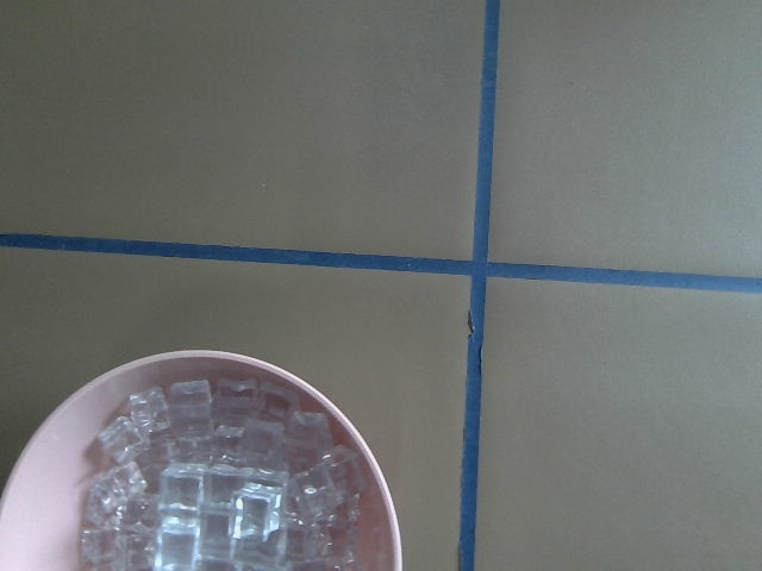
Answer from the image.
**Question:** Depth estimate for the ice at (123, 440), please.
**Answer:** About 12.7in.

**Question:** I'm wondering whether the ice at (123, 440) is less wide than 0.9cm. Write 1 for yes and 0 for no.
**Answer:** 0

